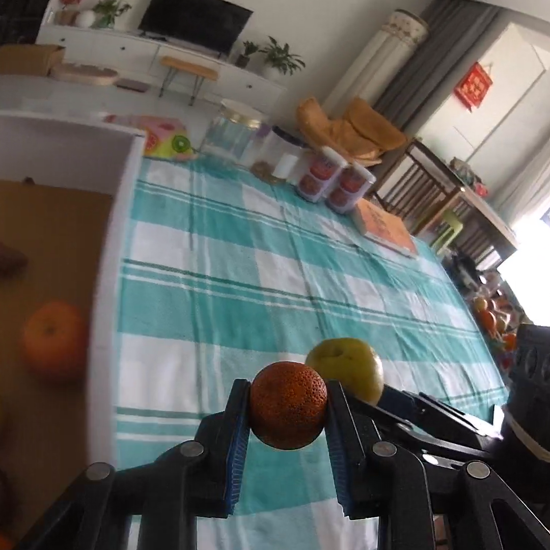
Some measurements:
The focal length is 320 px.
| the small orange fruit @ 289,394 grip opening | 26mm |
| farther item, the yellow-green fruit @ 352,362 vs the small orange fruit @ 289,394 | the yellow-green fruit |
